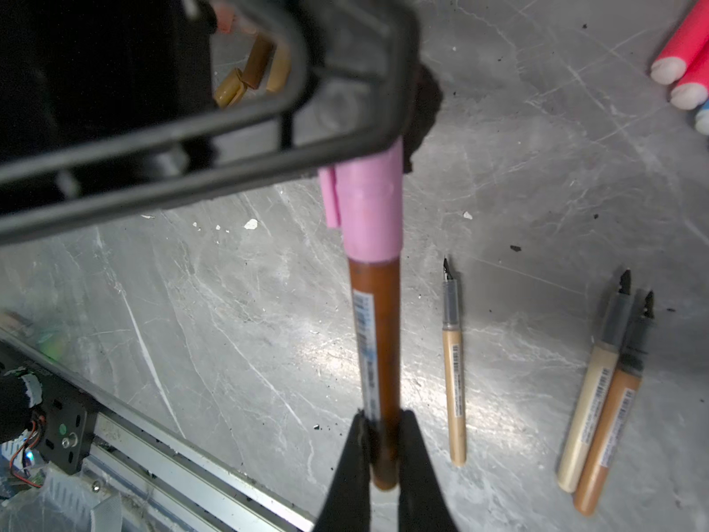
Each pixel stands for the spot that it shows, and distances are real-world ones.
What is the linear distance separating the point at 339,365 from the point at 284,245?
0.098m

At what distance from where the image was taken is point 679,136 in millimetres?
146

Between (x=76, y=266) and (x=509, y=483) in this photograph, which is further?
(x=76, y=266)

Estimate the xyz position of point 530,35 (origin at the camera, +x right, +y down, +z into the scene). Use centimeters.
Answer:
(11.2, -13.8, 17.6)

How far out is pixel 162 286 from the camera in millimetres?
299

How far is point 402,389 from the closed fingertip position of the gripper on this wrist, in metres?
0.121

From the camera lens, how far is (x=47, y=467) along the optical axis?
1.144 feet

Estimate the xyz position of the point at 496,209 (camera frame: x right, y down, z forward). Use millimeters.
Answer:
(92, -34, 184)

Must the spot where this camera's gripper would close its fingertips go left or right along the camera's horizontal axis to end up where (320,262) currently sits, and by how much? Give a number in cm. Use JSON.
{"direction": "left", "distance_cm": 3.3}

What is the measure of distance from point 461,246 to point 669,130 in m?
0.128

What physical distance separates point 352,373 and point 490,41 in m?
0.234

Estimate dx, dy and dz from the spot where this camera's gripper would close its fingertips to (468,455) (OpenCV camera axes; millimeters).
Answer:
(67, 68, 96)

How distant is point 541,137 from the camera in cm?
17.4

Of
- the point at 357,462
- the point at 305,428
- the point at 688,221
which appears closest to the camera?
the point at 357,462

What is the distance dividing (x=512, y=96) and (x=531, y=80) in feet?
0.045

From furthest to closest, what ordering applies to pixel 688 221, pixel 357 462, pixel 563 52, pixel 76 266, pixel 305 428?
pixel 76 266 → pixel 305 428 → pixel 563 52 → pixel 688 221 → pixel 357 462

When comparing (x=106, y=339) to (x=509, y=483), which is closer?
(x=509, y=483)

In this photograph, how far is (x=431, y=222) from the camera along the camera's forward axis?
201 mm

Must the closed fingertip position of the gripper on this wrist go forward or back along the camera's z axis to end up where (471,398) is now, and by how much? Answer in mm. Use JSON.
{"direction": "forward", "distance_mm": 95}

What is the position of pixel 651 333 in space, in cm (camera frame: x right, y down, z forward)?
(16.4, 3.5, 15.1)

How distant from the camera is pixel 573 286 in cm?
16.7

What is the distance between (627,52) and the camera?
15.6cm

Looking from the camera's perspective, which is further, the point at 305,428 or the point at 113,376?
the point at 113,376

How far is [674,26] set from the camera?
0.482 feet

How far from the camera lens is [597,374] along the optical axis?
0.513 feet

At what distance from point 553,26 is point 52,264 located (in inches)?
20.49

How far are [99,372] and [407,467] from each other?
1.257ft
